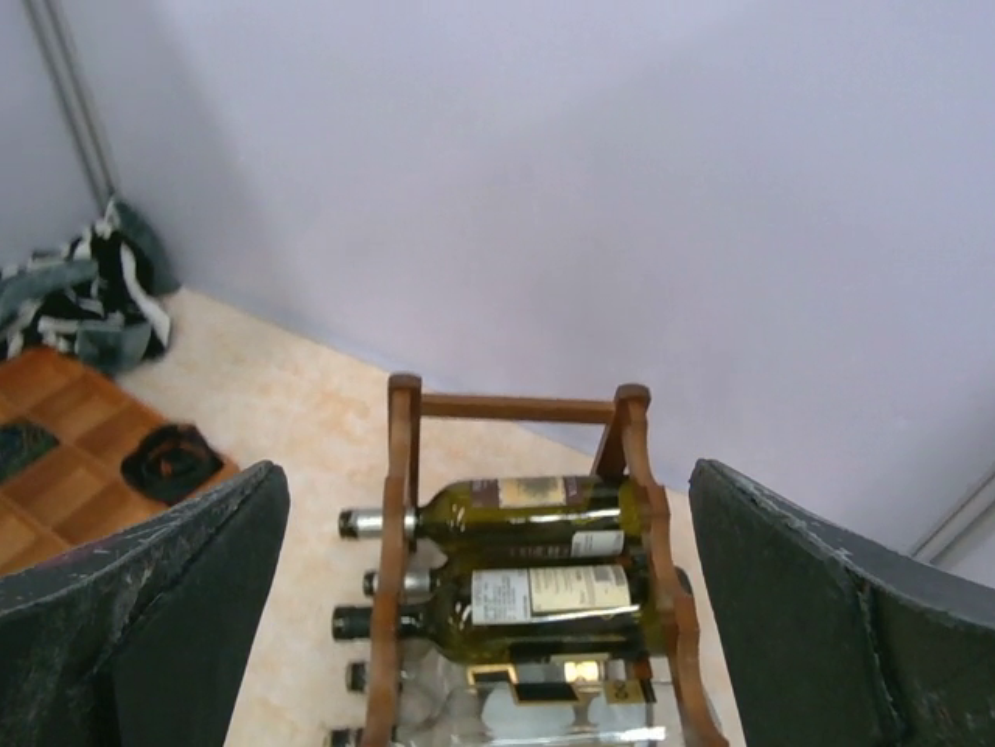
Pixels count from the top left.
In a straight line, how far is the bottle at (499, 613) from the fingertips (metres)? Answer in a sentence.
I'd put it at 0.407 m.
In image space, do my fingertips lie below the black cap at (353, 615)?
No.
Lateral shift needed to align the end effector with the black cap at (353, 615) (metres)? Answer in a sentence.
I'd say 0.121 m left.
